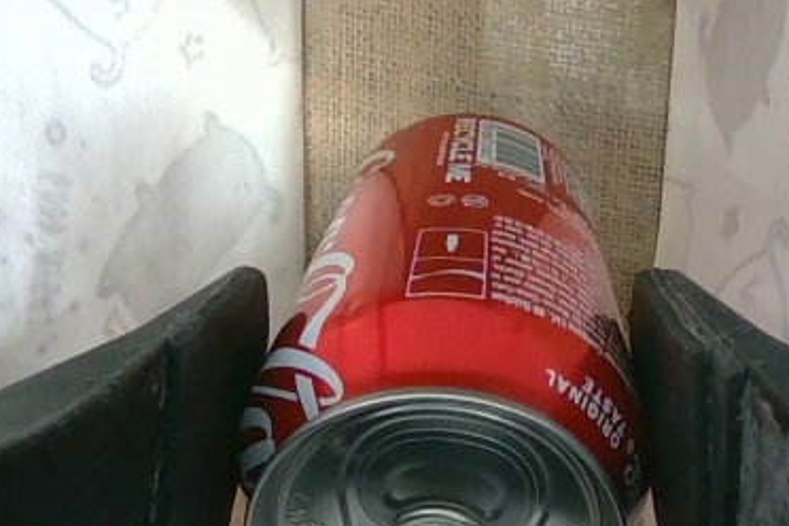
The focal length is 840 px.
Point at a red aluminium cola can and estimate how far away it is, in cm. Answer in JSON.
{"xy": [440, 431], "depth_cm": 11.1}
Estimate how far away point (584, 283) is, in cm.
13.9
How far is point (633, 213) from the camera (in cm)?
26.5
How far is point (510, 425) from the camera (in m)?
0.109
